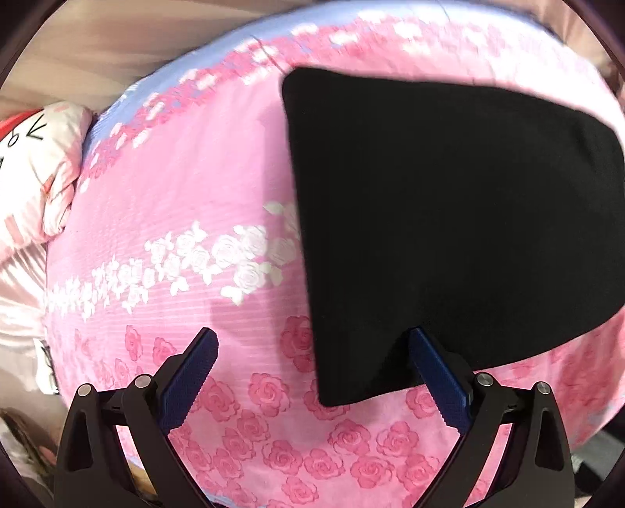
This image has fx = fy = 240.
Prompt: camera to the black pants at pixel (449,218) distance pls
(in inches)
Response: Roughly 5.0 inches from the viewpoint.

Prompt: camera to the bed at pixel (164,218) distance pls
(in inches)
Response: Roughly 7.6 inches from the viewpoint.

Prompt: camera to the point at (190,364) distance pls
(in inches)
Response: Roughly 3.4 inches from the viewpoint.

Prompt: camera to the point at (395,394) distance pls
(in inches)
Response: Roughly 5.0 inches from the viewpoint.

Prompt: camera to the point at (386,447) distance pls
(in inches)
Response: Roughly 4.8 inches from the viewpoint.

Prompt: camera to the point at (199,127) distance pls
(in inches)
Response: Roughly 8.1 inches from the viewpoint.

